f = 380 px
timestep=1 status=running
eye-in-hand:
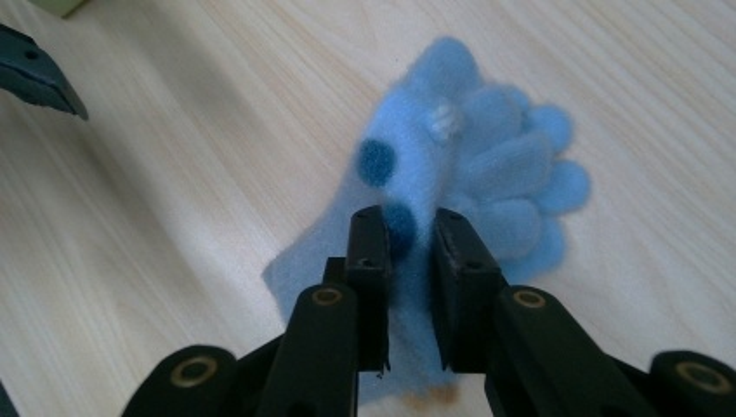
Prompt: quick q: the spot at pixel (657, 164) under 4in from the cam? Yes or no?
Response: no

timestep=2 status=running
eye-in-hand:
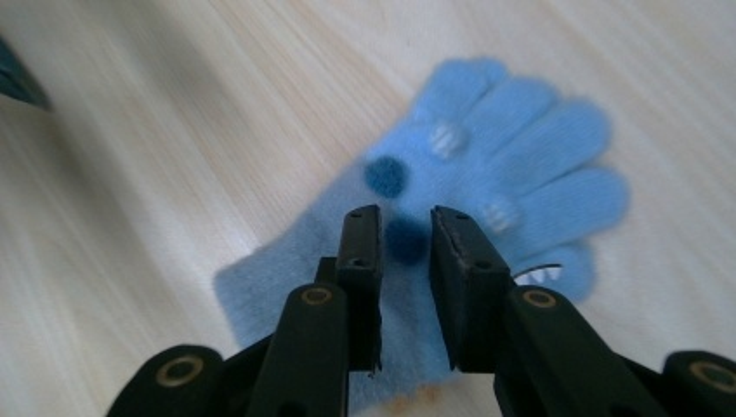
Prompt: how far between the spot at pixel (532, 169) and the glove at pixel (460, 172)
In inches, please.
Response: about 1.4in

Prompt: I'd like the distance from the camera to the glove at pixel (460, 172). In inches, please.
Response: about 4.2in

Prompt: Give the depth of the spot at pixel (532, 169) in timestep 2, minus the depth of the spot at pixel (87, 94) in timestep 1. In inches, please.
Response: -2.8in

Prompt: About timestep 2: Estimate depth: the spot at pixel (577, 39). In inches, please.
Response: about 5.5in

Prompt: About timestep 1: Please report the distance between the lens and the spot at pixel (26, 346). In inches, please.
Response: about 7.1in

